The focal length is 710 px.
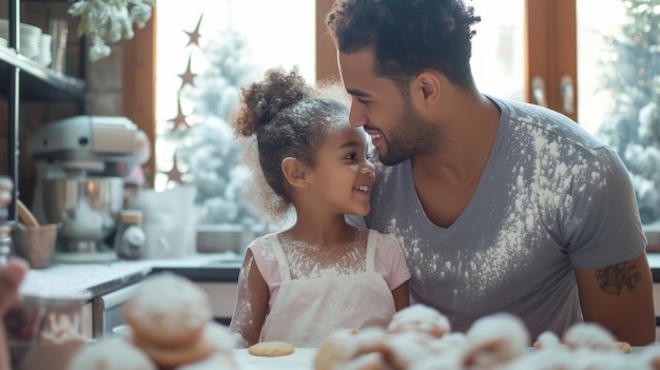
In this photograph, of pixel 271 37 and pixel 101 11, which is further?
pixel 271 37

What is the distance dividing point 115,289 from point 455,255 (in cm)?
105

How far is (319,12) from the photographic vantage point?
3.03 m

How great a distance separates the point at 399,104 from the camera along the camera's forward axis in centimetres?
144

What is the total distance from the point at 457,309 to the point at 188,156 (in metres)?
1.91

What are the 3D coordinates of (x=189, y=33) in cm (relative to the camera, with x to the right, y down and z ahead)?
(-61, -65, 304)

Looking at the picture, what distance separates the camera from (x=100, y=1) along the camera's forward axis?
2.49m

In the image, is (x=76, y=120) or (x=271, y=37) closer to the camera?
(x=76, y=120)

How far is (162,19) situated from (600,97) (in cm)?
190

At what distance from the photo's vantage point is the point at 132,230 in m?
2.60

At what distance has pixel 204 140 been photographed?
3115mm

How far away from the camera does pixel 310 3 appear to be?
308cm

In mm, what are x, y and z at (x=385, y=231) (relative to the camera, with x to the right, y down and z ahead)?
(122, 102, 1558)

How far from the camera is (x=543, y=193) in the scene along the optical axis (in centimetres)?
141

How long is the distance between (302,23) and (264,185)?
158 centimetres

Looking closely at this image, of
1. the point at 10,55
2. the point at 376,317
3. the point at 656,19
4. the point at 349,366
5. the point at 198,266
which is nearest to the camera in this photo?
the point at 349,366

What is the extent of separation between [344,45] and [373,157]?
0.30 metres

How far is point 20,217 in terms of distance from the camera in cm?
225

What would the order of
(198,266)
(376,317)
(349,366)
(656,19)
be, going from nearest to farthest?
(349,366)
(376,317)
(198,266)
(656,19)

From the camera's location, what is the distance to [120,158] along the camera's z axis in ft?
8.86

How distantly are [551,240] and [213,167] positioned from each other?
1952 mm

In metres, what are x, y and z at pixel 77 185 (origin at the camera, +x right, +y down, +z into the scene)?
(-0.88, 0.00, 2.48)

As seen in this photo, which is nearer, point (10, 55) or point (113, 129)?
point (10, 55)
